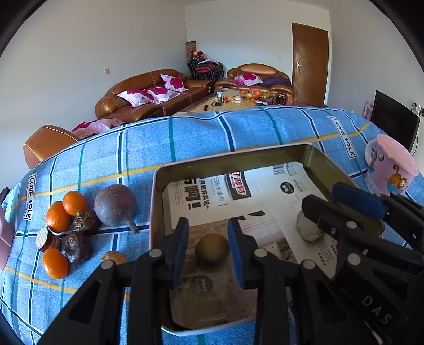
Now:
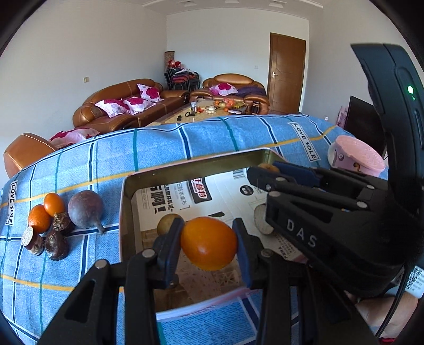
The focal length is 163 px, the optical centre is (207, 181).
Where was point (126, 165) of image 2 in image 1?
[161, 156]
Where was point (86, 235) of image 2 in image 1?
[116, 234]
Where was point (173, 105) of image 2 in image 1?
[198, 95]
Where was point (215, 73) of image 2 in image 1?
[239, 63]
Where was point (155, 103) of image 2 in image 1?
[180, 93]
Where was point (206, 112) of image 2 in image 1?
[233, 102]
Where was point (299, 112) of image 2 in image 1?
[326, 104]
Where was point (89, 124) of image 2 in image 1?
[112, 114]
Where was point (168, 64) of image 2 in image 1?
[190, 55]
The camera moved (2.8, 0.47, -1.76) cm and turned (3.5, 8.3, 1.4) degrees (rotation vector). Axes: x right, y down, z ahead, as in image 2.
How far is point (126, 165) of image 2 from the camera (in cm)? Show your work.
In image 1: (161, 156)
Lens distortion: too large to triangulate
Estimated depth ≈ 21.7 cm
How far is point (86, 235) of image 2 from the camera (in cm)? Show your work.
In image 1: (116, 234)
Lens distortion: too large to triangulate
Estimated depth ≈ 15.5 cm
